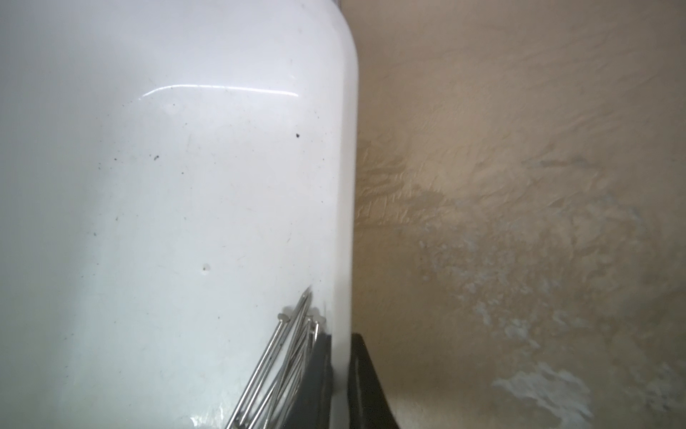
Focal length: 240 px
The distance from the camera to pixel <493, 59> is 13.5 cm.
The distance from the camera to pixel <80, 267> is 15.3 cm.
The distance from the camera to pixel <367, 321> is 12.9 cm.
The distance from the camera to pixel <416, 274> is 12.6 cm.
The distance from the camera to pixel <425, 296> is 12.3 cm.
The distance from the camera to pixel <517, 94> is 12.7 cm.
